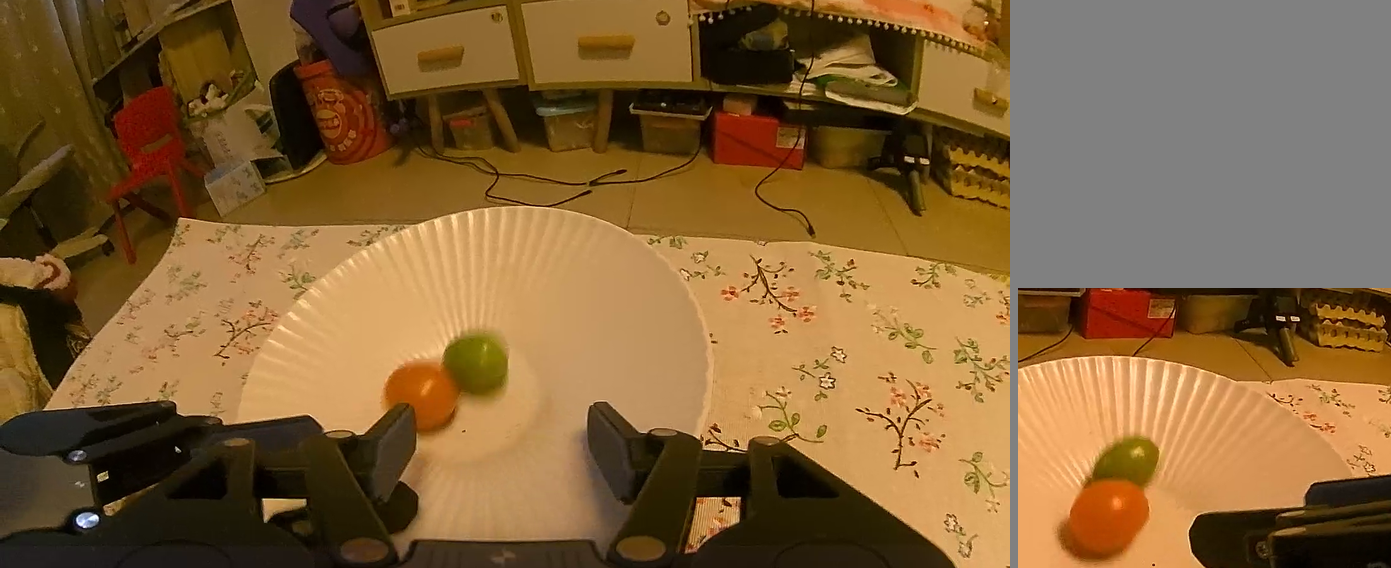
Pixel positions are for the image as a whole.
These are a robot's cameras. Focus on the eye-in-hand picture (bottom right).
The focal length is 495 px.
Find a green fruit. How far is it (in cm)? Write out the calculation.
Location: (1127, 459)
Endpoints: (1098, 456), (1158, 463)
Apparent size = sqrt((1158 - 1098)**2 + (463 - 456)**2) = 60 px
Real size ~ 2.9 cm
Depth = focal length * real size / apparent size = 495 * 2.9 / 60 = 23.9 cm
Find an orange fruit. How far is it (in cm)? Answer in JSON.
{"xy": [1107, 525], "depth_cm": 20.8}
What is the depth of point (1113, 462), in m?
0.23
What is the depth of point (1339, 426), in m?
0.33
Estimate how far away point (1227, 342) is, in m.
1.22
